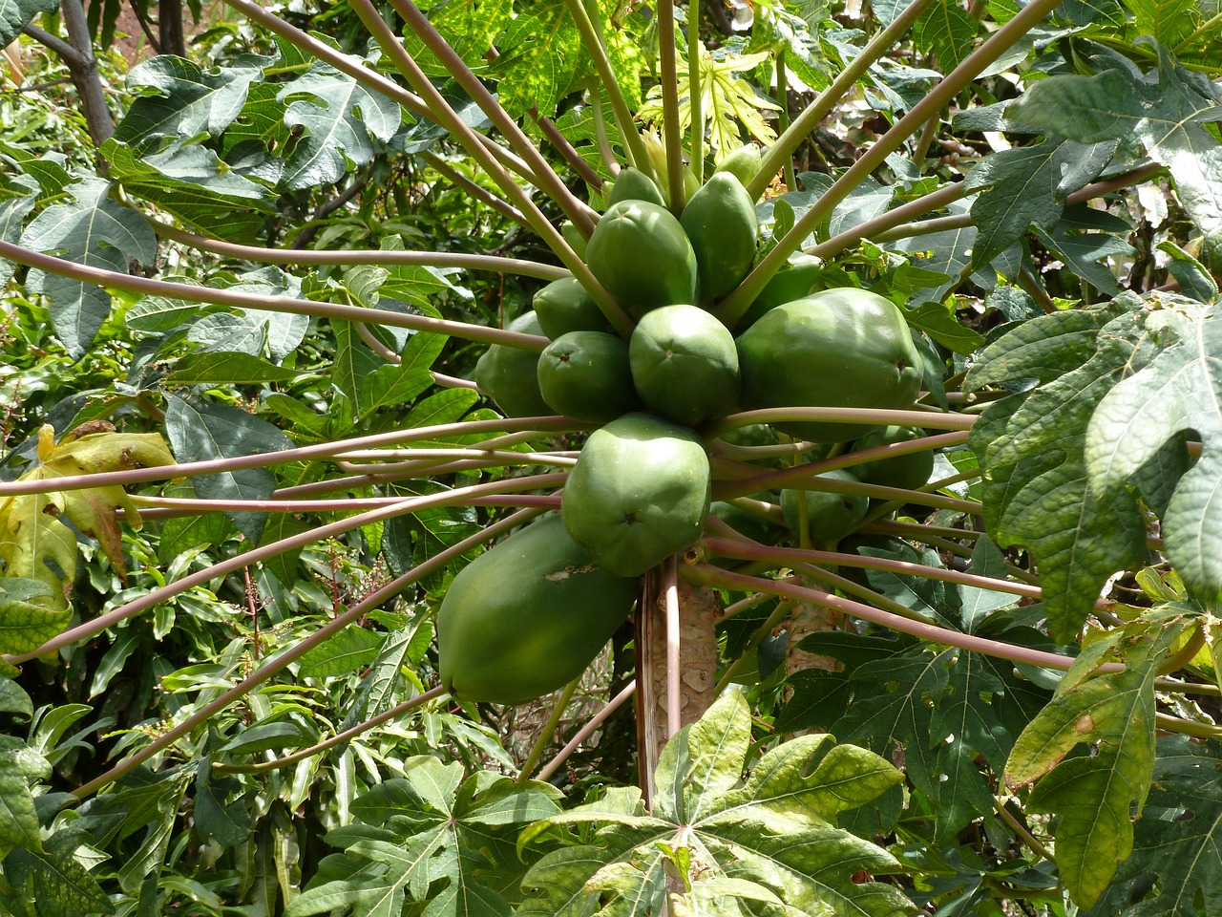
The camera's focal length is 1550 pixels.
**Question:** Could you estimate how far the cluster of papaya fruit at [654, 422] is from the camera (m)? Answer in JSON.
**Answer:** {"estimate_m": 1.45}

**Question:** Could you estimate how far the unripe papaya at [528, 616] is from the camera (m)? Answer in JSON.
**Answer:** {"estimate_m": 1.46}

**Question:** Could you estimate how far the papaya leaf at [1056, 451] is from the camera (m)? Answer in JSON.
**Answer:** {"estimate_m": 1.22}

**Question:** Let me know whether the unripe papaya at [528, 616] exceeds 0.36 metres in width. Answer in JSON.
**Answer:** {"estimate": false}

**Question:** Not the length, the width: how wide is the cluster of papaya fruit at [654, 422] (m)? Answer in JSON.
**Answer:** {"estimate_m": 0.37}

